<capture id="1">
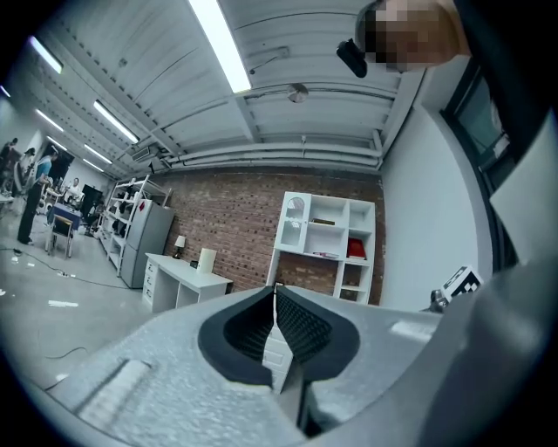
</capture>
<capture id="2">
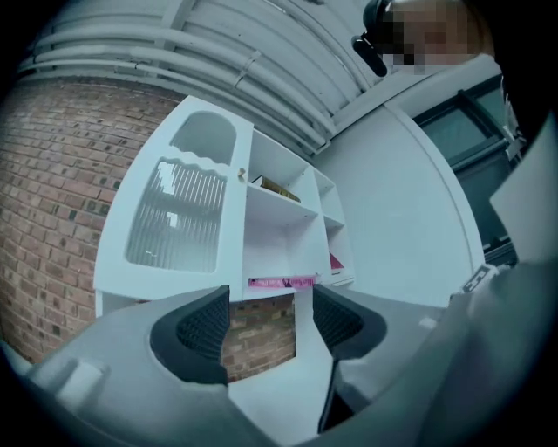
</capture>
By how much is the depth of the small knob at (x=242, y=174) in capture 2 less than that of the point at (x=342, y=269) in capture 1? 0.76 meters
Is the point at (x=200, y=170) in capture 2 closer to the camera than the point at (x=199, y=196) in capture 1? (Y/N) Y
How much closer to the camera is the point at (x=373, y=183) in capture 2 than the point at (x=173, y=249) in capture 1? 1.06 meters
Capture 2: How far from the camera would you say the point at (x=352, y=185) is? 1.12 meters
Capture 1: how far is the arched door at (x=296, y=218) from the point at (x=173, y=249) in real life 2.25 meters
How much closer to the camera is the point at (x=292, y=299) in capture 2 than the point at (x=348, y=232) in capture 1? 0.59 meters
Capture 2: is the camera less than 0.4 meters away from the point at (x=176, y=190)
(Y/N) Y
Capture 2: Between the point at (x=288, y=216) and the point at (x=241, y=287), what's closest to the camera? the point at (x=241, y=287)
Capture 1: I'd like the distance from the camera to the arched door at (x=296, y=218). 1.37 meters
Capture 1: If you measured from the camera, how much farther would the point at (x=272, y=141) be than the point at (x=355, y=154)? 0.47 meters
